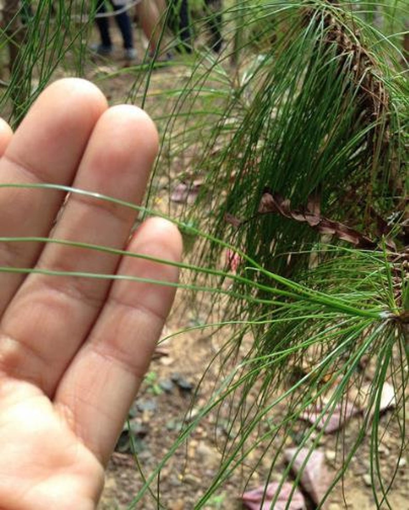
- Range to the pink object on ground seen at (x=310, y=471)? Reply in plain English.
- Somewhere near 1.31 meters.
